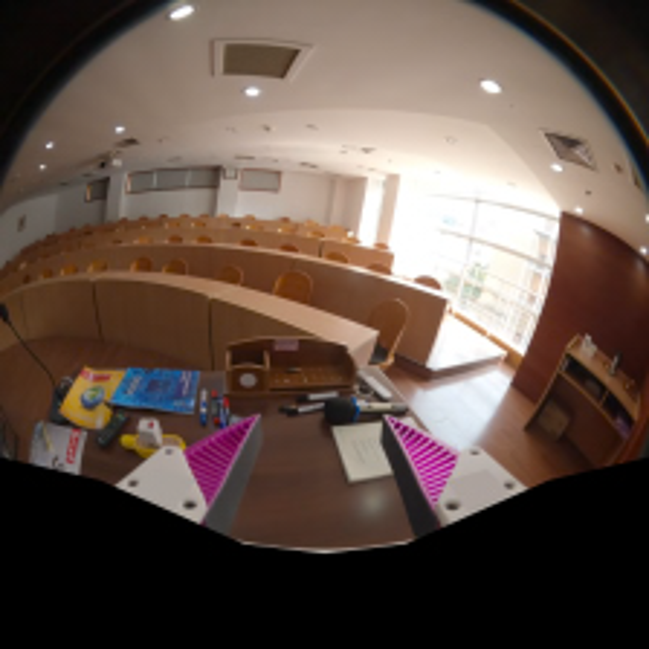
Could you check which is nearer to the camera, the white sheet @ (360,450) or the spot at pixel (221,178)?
the white sheet @ (360,450)

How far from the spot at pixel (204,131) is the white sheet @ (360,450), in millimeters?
roughly 3672 mm

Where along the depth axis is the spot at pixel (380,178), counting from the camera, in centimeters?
roughly 560.5 cm

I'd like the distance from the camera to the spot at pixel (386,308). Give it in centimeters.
roughly 226.7 cm

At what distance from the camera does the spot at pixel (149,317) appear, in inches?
roughly 81.5 in

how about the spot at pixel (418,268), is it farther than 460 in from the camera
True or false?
false

